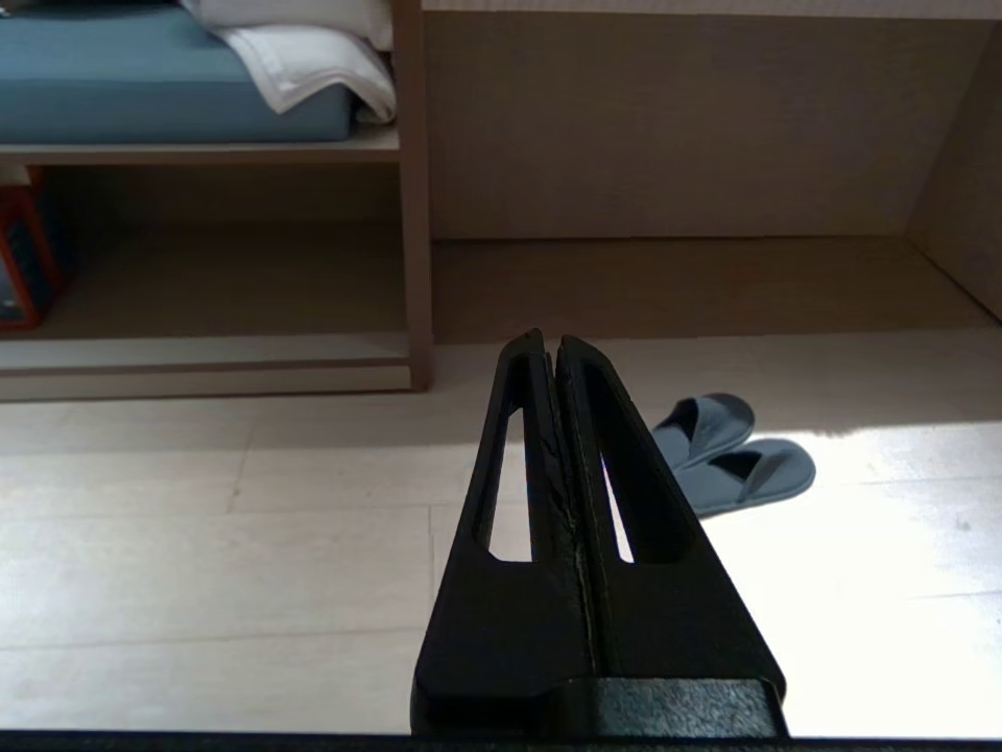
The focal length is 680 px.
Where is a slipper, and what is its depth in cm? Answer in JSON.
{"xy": [759, 473], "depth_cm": 101.7}
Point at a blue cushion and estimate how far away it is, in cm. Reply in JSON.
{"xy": [91, 74], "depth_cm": 84.1}
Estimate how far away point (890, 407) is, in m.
1.18
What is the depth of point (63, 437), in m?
1.06
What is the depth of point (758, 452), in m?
1.02
